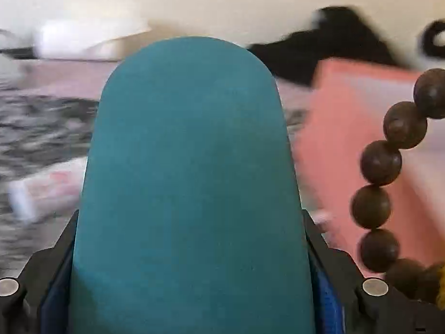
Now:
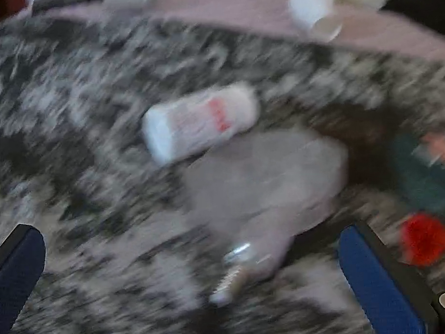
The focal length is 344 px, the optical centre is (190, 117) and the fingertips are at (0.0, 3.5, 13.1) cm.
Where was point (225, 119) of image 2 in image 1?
[68, 186]
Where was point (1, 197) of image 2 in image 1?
out of view
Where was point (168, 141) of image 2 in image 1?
[29, 206]
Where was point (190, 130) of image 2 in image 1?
[43, 196]
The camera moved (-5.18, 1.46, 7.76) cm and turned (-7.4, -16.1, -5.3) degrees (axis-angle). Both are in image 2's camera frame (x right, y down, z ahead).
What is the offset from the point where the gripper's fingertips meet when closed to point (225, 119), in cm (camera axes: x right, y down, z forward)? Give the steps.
Same point in image 1: (68, 186)
Lens distortion: too large to triangulate
Depth by eye ≈ 24.2 cm
Right of the camera = (x - centre x) × depth / focal length = (225 - 190) × 24.2 / 344 = 2.5 cm
Down from the camera = (y - centre y) × depth / focal length = (119 - 117) × 24.2 / 344 = 0.1 cm
Offset = (right, down, depth) - fingertips = (2.5, 0.1, 24.2) - (0.0, 3.5, 13.1) = (2.5, -3.4, 11.1) cm
Is that point where the fingertips would close? no
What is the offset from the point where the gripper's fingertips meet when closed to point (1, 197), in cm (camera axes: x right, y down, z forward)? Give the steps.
Same point in image 1: out of view, so can't triangulate
Depth by eye ≈ 21.6 cm
Right of the camera ≈ -13.6 cm
Down from the camera ≈ 5.7 cm
Offset = (right, down, depth) - fingertips = (-13.6, 5.7, 21.6) - (0.0, 3.5, 13.1) = (-13.6, 2.2, 8.5) cm
Is that point where the fingertips would close? no
